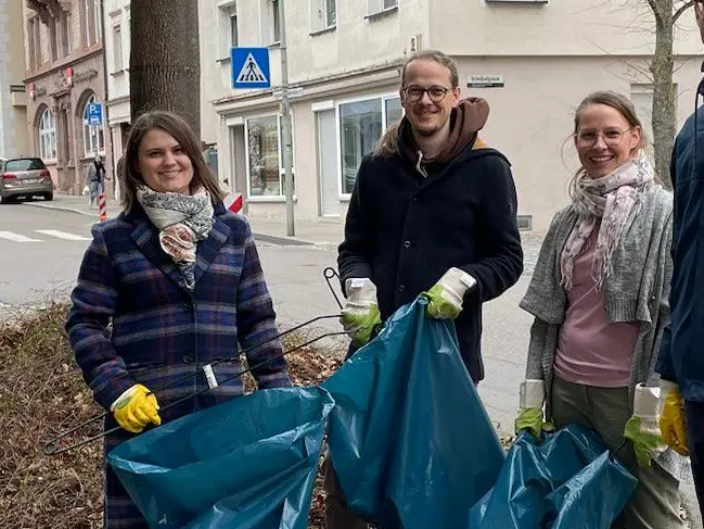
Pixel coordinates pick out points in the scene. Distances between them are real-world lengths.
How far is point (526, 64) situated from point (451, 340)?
861 inches

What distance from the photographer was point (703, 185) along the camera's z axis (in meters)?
3.20

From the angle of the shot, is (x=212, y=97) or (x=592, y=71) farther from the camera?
(x=212, y=97)

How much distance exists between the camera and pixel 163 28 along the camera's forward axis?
6.51 meters

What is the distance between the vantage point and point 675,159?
11.3ft

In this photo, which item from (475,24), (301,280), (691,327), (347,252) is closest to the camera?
(691,327)

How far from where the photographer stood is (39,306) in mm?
11867

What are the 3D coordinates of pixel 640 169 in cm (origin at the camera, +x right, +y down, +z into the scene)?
(83, -27, 381)

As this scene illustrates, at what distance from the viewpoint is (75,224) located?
30197 millimetres

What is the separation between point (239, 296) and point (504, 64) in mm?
21722

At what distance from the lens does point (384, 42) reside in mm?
26148

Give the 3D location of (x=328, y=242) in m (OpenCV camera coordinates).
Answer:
(-0.44, -0.40, 24.31)

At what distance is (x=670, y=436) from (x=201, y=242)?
4.57ft

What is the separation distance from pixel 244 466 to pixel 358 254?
3.85 ft

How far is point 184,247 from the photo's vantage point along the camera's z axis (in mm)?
3688

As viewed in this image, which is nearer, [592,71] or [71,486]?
[71,486]

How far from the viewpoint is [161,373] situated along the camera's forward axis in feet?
12.3

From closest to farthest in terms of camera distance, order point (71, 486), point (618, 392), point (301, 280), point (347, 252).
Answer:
1. point (618, 392)
2. point (347, 252)
3. point (71, 486)
4. point (301, 280)

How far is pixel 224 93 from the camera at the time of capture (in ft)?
112

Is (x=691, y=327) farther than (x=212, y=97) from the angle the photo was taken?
No

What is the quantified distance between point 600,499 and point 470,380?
592 millimetres

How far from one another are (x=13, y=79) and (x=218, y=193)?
56331mm

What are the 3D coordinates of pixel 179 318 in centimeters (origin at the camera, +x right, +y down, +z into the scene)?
(-49, 15, 375)
